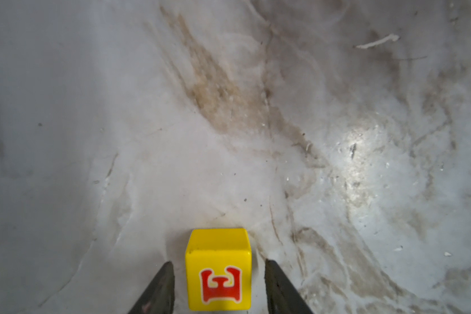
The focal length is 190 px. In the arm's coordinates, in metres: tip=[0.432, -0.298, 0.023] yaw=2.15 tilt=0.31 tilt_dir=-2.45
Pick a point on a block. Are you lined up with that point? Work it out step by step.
Block: pixel (218, 252)
Spot straight below the gripper: (222, 270)
Error right in the image: about -0.001 m
Error up in the image: about 0.017 m
Image right, in the arm's axes = (cos(yaw), sin(yaw)) = (cos(2.15), sin(2.15)) = (-0.547, 0.837)
Image up, in the arm's axes = (-sin(yaw), cos(yaw)) = (-0.837, -0.547)
Move = error right * image right + error up * image up = -0.001 * (-0.547, 0.837) + 0.017 * (-0.837, -0.547) = (-0.014, -0.010) m
New position = tip + move = (0.432, -0.298) + (-0.014, -0.010) = (0.418, -0.308) m
Distance to move = sqrt((-0.014)^2 + (-0.010)^2) = 0.017 m
Lined up (within 0.02 m)? 0.017 < 0.02, so yes
